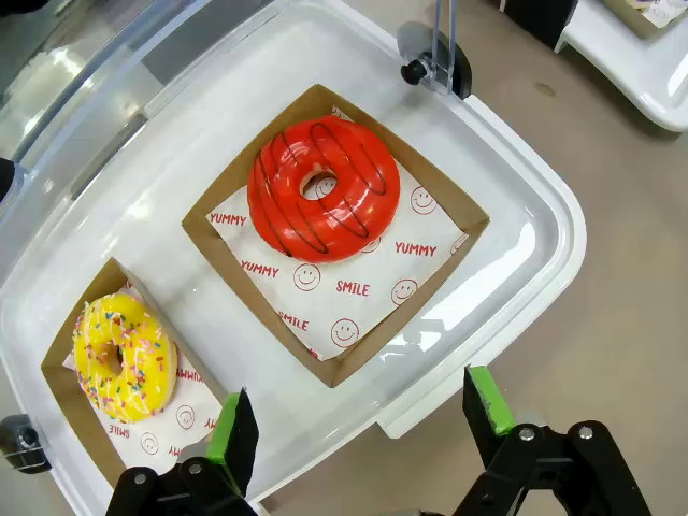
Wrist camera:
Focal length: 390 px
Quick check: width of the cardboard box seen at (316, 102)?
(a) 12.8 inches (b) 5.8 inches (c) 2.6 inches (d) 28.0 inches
(b)
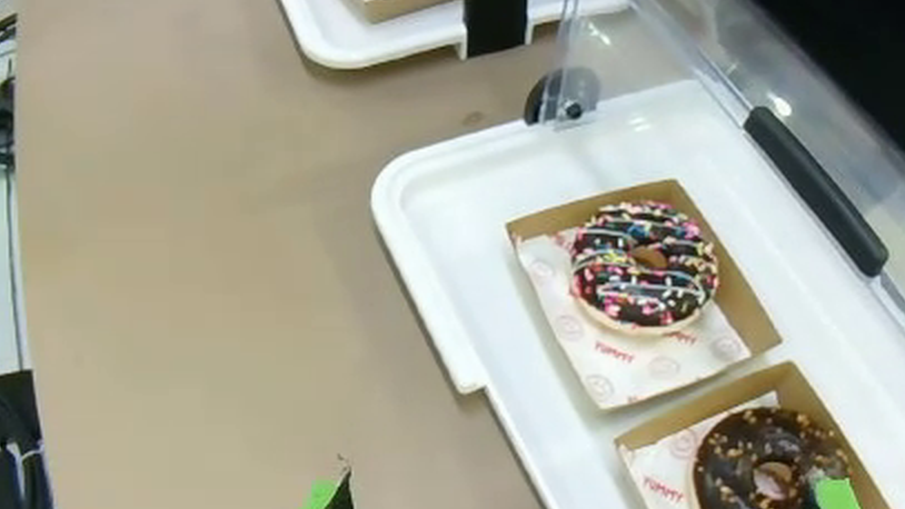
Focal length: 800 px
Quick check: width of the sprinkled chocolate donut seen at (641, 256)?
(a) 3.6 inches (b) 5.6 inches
(a)
